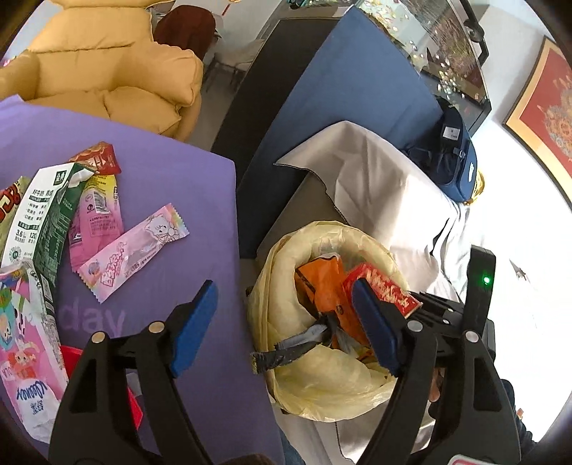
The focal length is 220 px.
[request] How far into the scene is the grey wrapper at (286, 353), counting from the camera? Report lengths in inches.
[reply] 5.5
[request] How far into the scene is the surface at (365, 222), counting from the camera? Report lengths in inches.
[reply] 17.1
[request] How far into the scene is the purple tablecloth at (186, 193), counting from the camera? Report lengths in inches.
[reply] 9.7
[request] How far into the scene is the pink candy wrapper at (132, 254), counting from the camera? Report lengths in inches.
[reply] 5.9
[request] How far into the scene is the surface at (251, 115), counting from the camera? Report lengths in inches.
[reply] 23.6
